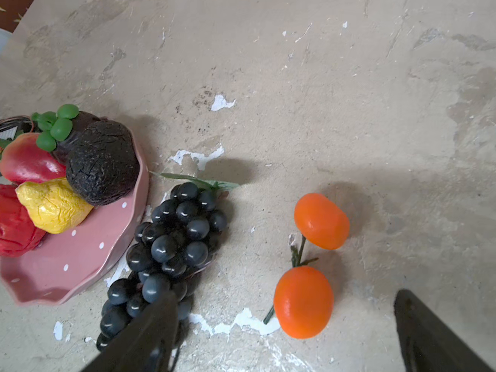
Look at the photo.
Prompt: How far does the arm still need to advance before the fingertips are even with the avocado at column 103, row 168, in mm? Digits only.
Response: 148

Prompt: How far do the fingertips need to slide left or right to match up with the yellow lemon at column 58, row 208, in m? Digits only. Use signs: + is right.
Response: -0.220

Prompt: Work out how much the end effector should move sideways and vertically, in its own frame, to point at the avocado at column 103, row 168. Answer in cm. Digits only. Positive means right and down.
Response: (-17.0, 2.4)

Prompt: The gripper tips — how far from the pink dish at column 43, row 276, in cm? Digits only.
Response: 32.1

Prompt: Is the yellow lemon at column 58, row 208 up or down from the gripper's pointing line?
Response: down

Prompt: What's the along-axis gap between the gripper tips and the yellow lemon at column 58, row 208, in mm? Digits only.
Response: 138

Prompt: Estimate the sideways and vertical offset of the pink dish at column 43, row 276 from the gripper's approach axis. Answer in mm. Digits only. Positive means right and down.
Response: (-259, 138)

